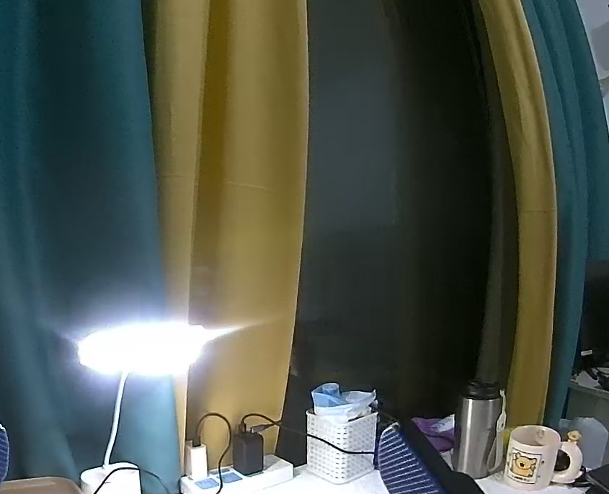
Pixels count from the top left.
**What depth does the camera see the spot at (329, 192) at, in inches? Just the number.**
33.8

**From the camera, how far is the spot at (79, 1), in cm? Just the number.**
47.1

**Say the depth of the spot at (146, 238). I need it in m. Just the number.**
0.511

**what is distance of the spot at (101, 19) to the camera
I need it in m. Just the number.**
0.475

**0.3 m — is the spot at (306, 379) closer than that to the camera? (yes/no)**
No.

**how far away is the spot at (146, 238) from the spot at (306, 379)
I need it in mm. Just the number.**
420

